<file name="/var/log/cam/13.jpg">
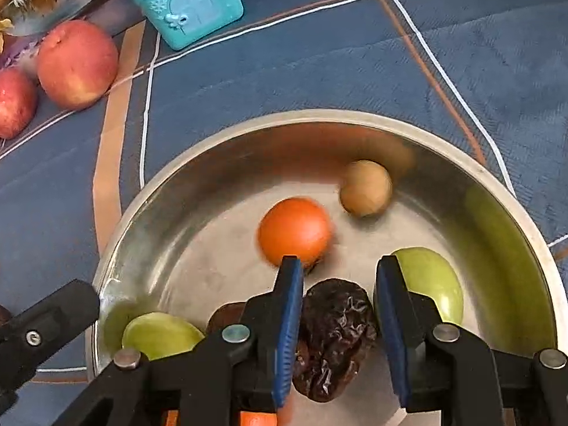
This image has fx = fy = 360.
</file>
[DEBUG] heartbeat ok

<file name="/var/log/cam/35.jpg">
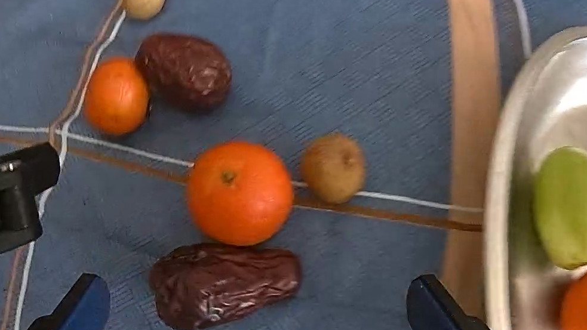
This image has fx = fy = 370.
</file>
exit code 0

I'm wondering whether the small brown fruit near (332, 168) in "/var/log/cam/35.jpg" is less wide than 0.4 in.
no
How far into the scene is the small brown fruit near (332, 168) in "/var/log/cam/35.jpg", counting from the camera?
5.1 in or so.
